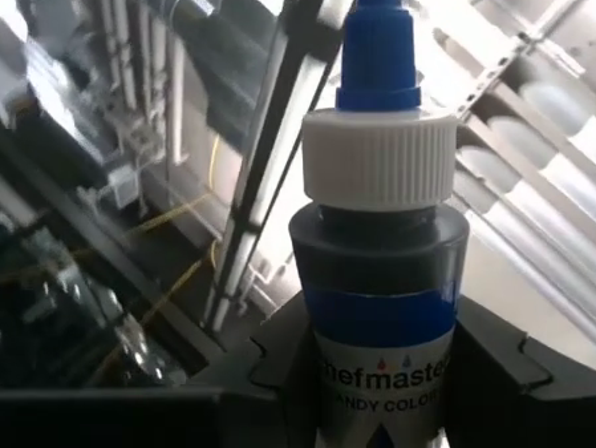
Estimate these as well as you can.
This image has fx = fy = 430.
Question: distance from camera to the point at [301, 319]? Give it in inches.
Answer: Approx. 3.2 in.

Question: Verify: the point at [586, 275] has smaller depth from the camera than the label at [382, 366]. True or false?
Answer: False.

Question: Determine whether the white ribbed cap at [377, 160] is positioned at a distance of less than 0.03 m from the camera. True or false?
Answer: False.

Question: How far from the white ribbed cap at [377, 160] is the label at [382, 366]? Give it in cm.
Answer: Approx. 3.6 cm.

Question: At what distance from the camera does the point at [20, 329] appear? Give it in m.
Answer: Approx. 4.258 m.

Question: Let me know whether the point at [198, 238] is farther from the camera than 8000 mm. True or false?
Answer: False.

